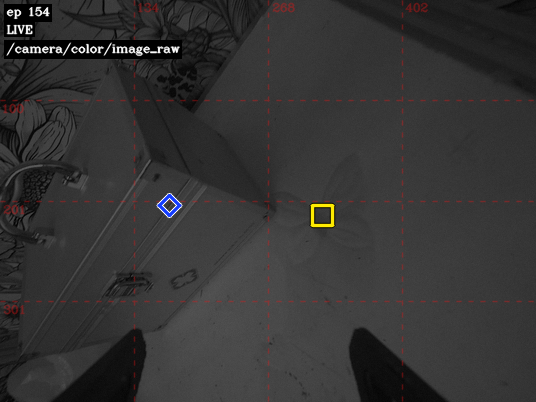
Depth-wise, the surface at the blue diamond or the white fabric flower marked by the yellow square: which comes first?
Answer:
The surface at the blue diamond.
